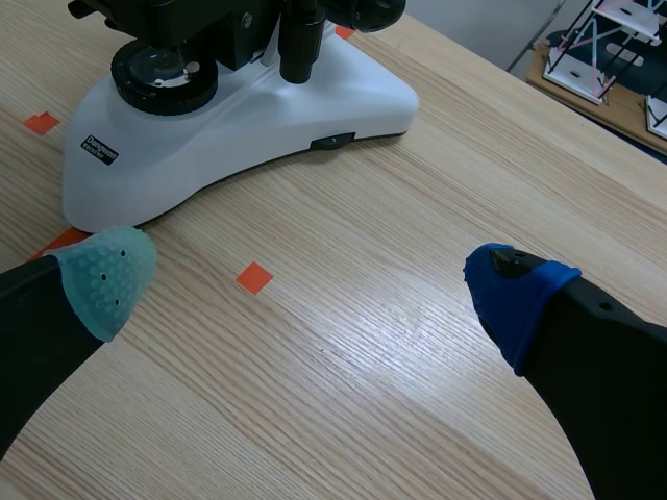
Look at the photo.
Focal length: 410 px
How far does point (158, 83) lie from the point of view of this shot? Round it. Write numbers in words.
Twenty-five centimetres
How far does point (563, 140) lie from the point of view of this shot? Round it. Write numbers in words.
Forty-four centimetres
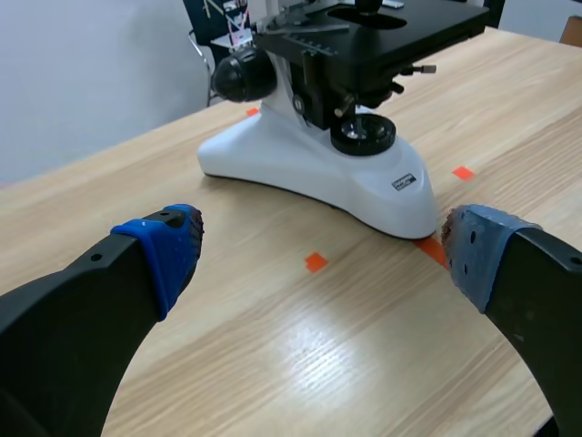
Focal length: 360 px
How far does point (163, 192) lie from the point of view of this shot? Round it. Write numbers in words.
Forty-six centimetres
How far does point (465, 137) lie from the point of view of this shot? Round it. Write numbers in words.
Forty-seven centimetres
